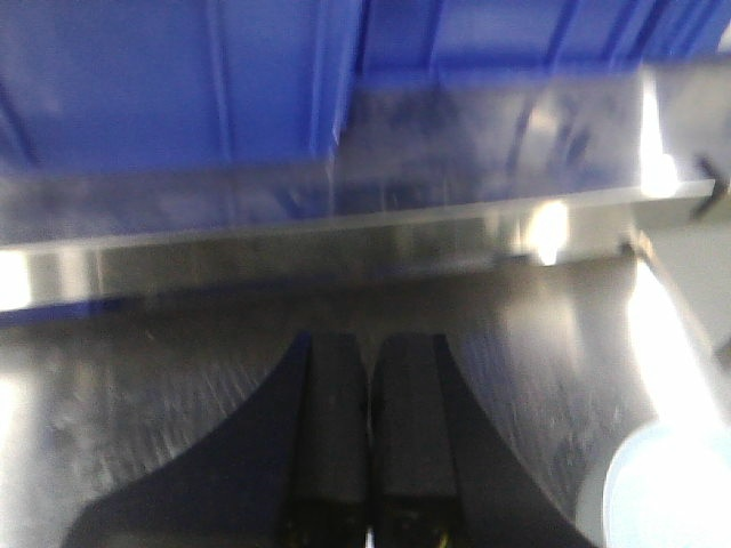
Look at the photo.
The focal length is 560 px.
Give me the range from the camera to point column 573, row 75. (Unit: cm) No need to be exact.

56 cm from the camera.

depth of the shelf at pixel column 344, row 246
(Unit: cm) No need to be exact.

Maybe 43 cm.

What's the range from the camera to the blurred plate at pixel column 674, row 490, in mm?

It's 435 mm away.

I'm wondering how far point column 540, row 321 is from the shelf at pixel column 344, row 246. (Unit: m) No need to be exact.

Approximately 0.19 m.

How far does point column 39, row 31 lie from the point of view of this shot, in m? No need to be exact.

It's roughly 0.32 m from the lens.

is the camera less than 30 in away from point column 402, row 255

Yes

